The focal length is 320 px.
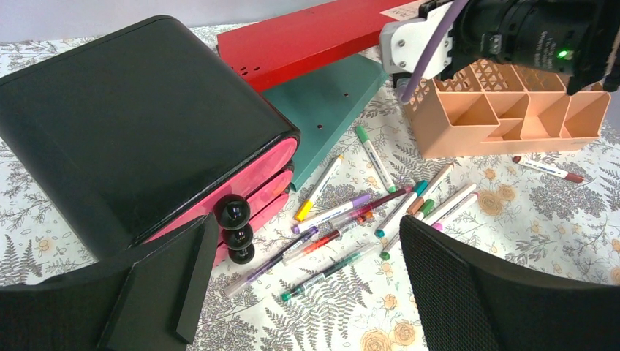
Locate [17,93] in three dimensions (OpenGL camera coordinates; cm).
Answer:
(-24.0, 7.0, -25.5)

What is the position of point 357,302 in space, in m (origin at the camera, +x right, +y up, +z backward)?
(0.058, -0.156, -0.395)

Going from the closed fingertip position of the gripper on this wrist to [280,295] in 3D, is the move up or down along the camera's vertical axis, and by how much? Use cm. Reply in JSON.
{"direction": "down", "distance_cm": 12.4}

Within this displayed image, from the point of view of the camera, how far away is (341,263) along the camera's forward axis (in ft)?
1.344

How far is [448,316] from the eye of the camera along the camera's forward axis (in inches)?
3.77

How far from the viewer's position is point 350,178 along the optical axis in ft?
1.568

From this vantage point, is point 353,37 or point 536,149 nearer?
point 353,37

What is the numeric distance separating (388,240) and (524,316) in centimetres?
38.9

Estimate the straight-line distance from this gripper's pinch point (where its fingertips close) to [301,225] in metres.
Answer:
0.276

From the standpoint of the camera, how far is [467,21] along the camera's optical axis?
0.298 m

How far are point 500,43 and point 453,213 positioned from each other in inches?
10.28

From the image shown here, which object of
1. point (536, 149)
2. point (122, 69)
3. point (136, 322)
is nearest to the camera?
point (136, 322)

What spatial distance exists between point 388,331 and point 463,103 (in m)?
0.358

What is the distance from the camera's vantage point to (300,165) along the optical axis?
45.2 cm

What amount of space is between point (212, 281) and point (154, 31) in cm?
28.2

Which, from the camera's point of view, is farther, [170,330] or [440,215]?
[440,215]

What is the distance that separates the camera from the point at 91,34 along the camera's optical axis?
524 mm

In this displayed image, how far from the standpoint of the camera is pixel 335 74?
555 millimetres

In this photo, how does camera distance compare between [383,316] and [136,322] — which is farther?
[383,316]

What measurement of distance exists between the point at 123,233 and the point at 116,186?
0.124ft

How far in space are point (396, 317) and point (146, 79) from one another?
0.385 meters

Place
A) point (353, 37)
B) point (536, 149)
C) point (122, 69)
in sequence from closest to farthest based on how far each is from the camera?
point (122, 69) → point (353, 37) → point (536, 149)

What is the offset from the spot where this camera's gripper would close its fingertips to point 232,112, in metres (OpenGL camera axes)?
(-0.067, 0.077, -0.128)

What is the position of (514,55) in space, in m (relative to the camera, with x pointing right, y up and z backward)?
(0.180, 0.109, -0.276)

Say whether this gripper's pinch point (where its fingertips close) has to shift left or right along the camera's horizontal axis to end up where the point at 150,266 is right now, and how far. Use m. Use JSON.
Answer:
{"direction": "left", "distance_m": 0.043}

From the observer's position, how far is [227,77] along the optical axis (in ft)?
0.977

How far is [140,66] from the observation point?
28.6 centimetres
